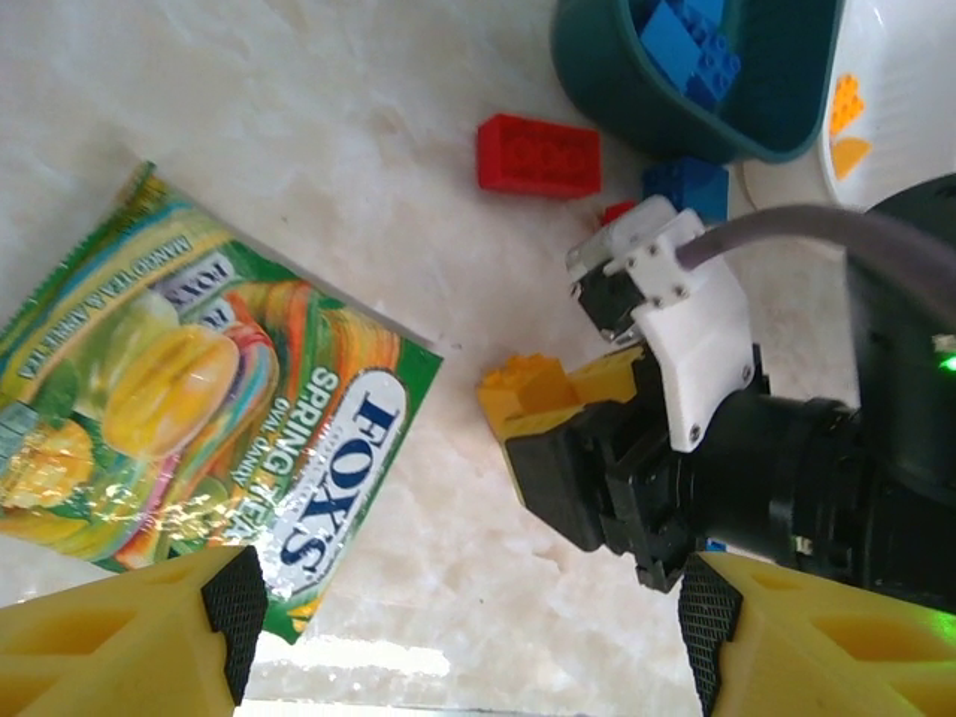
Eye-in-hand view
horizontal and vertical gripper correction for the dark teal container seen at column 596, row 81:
6.3cm to the right, 7.0cm up
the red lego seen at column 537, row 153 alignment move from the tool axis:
3.1cm to the right, 3.8cm up
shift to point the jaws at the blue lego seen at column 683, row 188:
11.8cm to the right, 1.6cm up
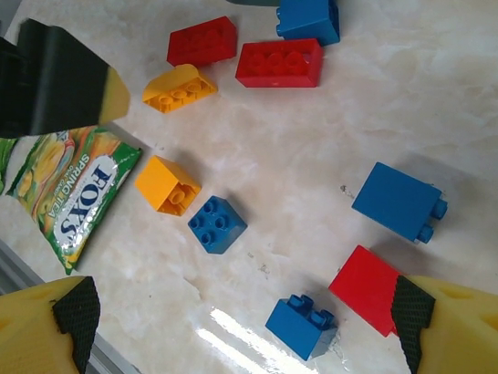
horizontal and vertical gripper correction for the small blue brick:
3.2cm to the right, 10.4cm down
